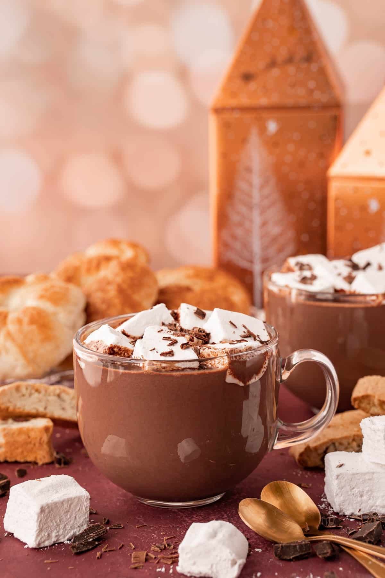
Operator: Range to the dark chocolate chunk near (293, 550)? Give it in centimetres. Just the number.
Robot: 43.7
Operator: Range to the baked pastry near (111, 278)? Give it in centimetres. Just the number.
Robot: 69.3
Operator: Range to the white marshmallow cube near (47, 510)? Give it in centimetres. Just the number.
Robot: 44.7
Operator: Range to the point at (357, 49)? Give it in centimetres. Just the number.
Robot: 83.4
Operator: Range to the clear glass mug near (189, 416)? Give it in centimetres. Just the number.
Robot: 45.6
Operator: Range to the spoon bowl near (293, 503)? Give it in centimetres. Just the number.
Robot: 47.6
